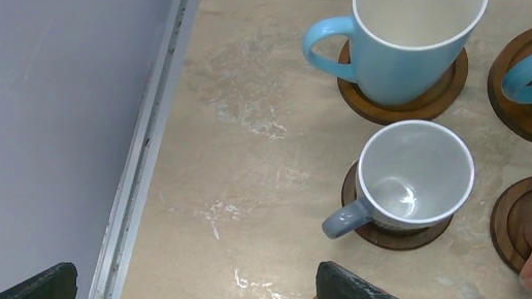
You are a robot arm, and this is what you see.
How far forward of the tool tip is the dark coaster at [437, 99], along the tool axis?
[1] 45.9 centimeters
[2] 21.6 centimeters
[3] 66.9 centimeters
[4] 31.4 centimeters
2
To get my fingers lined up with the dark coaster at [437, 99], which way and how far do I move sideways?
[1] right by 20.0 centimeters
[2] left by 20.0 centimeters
1
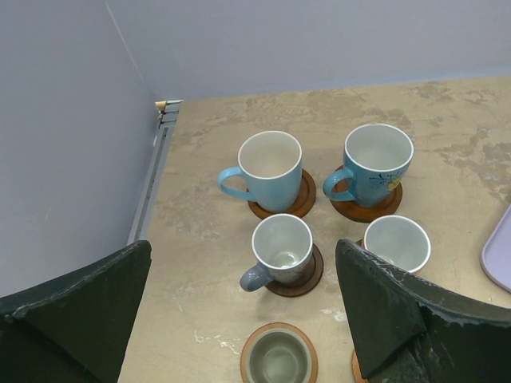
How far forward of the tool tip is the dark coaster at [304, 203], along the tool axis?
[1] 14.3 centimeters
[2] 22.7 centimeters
2
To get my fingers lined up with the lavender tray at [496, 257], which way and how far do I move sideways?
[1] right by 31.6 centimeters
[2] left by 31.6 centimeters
1
